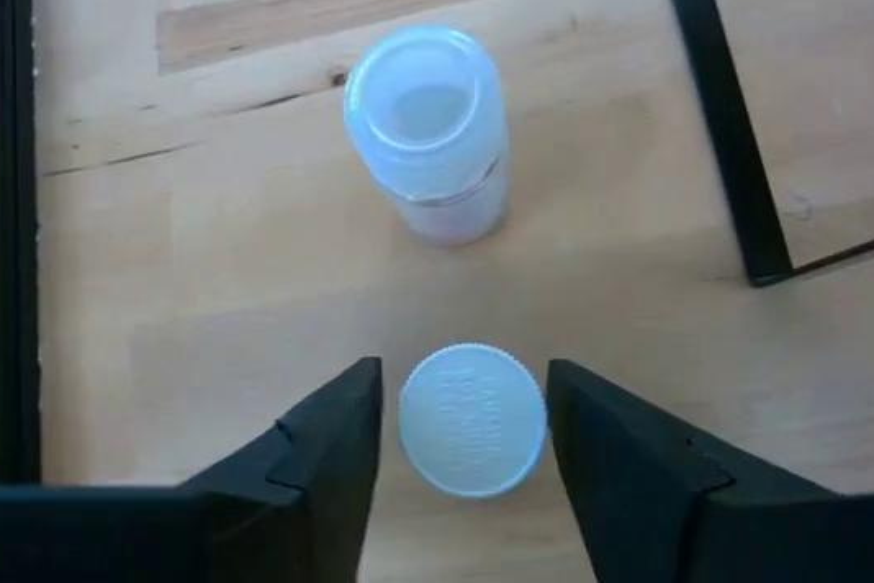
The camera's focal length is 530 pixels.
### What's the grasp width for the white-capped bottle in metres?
approx. 0.026 m

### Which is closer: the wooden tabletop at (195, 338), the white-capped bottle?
the white-capped bottle

